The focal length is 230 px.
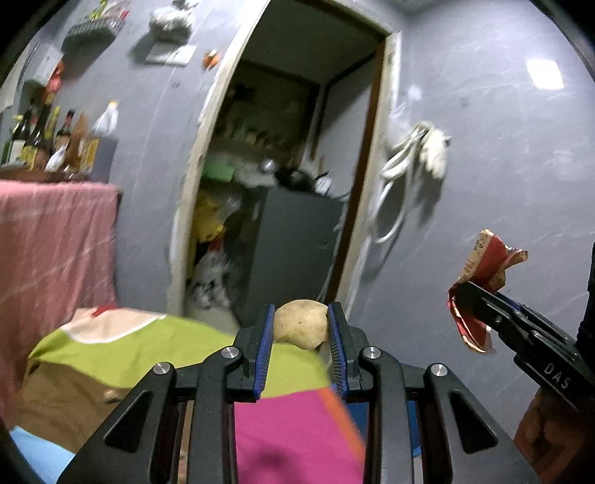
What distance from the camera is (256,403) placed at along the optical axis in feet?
0.834

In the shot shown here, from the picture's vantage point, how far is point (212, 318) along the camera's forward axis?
1.308 metres

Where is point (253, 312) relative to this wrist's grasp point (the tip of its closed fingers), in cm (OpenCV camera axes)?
(-25.1, 31.0, 110.0)

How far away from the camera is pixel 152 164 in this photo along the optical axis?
1.863ft

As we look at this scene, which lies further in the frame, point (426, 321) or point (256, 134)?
point (256, 134)

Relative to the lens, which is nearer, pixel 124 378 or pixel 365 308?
pixel 124 378

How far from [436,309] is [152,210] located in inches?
39.78

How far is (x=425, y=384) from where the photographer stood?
0.061m

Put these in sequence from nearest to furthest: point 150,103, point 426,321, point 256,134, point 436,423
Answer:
point 436,423 → point 150,103 → point 426,321 → point 256,134

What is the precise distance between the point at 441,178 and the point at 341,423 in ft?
2.637

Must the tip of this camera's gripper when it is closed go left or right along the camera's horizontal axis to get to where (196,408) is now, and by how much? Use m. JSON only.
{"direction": "left", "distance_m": 0.030}

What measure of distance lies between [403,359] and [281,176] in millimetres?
1199

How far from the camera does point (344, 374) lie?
2.76 inches

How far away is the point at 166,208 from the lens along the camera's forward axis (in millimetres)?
626

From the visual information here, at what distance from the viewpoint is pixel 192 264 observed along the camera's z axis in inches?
60.74

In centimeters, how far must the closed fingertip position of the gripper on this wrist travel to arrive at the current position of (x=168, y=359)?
28.6

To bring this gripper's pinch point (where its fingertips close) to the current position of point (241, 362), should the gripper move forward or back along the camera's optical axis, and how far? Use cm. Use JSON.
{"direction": "back", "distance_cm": 5.4}

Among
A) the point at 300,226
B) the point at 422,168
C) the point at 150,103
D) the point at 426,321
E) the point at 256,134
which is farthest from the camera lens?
the point at 256,134

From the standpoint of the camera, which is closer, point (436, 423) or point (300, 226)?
point (436, 423)

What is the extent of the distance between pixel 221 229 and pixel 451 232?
4.916 feet

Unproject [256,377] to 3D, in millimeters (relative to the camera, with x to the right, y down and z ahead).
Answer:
(-15, 45, 71)

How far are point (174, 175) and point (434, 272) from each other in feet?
3.090

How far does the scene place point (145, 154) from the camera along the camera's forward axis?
54.9 cm

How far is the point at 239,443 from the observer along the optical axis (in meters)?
0.182

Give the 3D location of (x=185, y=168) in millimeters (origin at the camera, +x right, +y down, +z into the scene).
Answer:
(-358, -258, 623)

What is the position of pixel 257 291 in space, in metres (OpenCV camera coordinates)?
(-0.224, 0.218, 1.204)

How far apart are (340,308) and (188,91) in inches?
31.32
